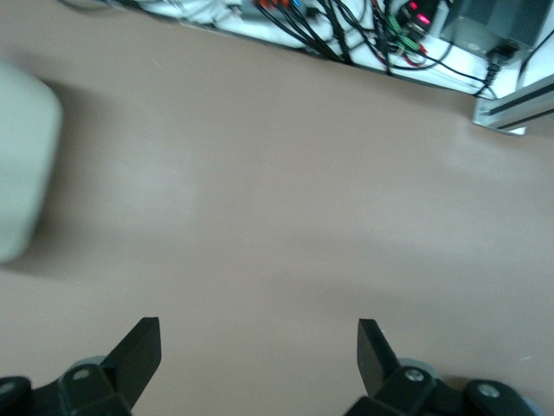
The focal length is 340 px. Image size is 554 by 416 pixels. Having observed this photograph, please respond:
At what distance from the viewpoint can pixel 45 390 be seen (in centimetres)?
10.7

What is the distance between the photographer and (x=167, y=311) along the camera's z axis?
1.556 feet

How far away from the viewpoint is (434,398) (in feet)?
0.319

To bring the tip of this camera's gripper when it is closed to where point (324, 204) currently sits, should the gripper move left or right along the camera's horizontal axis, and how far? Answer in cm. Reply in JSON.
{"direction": "right", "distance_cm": 7.5}

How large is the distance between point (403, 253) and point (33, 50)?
60.0 cm

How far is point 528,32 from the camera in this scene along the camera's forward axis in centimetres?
43.7

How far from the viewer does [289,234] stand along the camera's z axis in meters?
0.487

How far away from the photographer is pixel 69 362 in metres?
0.465

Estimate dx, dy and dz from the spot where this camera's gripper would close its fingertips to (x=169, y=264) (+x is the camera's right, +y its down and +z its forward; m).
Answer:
(-0.146, 0.013, 0.310)

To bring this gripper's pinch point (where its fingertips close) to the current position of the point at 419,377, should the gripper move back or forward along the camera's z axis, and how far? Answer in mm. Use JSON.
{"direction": "back", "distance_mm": 61}

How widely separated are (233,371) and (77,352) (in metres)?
0.220

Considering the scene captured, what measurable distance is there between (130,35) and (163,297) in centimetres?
37.4

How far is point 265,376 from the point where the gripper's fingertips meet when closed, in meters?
0.365

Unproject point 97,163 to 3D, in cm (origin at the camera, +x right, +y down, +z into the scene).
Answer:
(-25.6, -6.8, 46.8)

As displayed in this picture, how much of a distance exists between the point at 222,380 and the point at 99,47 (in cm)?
50.3

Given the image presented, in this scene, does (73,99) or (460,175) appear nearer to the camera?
(73,99)

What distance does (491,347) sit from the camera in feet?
1.665

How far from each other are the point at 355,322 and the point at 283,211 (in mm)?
195

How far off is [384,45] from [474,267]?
1.162 feet

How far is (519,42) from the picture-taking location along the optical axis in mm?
437

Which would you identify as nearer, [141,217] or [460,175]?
[141,217]

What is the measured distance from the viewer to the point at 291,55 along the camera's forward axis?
0.488 meters

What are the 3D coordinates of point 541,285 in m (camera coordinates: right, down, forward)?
(0.404, 0.114, 0.514)

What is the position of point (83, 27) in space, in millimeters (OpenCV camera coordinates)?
(-276, -259, 467)
